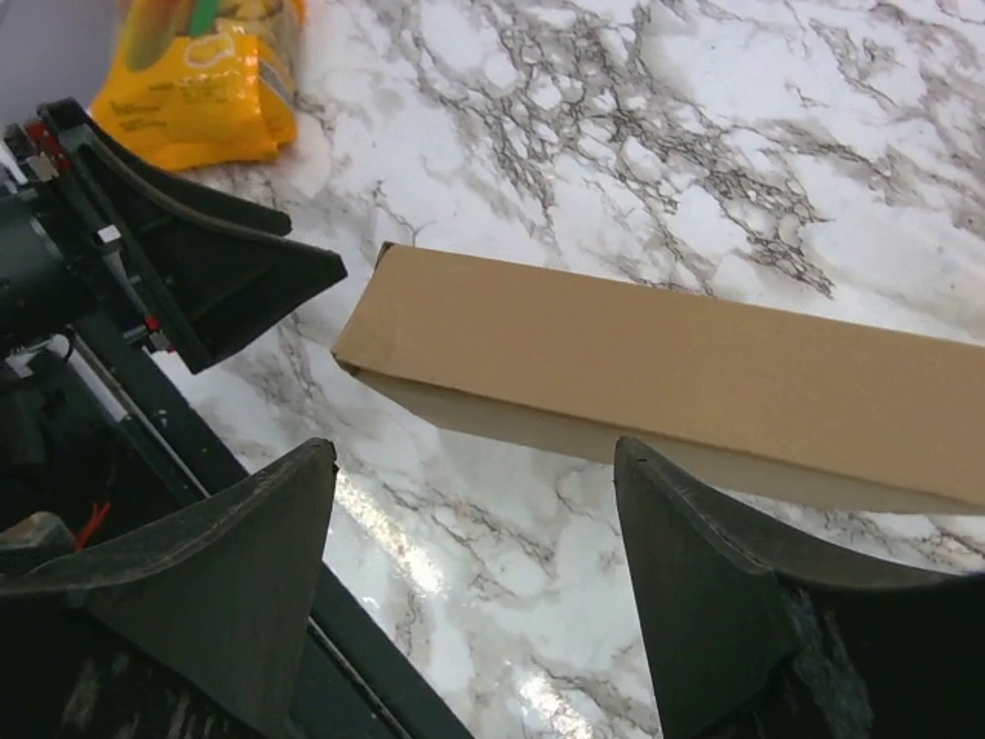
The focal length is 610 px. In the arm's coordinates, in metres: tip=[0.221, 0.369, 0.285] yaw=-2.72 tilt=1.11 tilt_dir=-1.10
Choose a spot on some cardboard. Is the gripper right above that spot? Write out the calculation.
Cardboard: at (774, 404)
Going straight down, the gripper lands at: (526, 496)
Gap right in the picture ≈ 0.101 m
Gap up in the picture ≈ 0.024 m
Picture right, in the arm's axes = (cos(yaw), sin(yaw)) = (cos(-2.72), sin(-2.72)) = (-0.912, -0.409)
Picture up, in the arm's axes = (-sin(yaw), cos(yaw)) = (0.409, -0.912)
Move = gap right · picture right + gap up · picture up = 0.101 · (-0.912, -0.409) + 0.024 · (0.409, -0.912) = (-0.082, -0.063) m
Goal = tip + move = (0.221, 0.369) + (-0.082, -0.063) = (0.139, 0.306) m
Length of the move = √((-0.082)² + (-0.063)²) = 0.103 m
Lined up (within 0.02 m)? 0.103 ≥ 0.02, so no
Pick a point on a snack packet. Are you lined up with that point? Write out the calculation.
Snack packet: at (196, 93)
Going straight down, the gripper lands at: (526, 496)
Gap right in the picture ≈ -0.225 m
Gap up in the picture ≈ 0.278 m
Picture right, in the arm's axes = (cos(yaw), sin(yaw)) = (cos(-2.72), sin(-2.72)) = (-0.912, -0.409)
Picture up, in the arm's axes = (-sin(yaw), cos(yaw)) = (0.409, -0.912)
Move = gap right · picture right + gap up · picture up = -0.225 · (-0.912, -0.409) + 0.278 · (0.409, -0.912) = (0.319, -0.162) m
Goal = tip + move = (0.221, 0.369) + (0.319, -0.162) = (0.540, 0.207) m
Length of the move = √(0.319² + (-0.162)²) = 0.358 m
Lined up (within 0.02 m)? 0.358 ≥ 0.02, so no
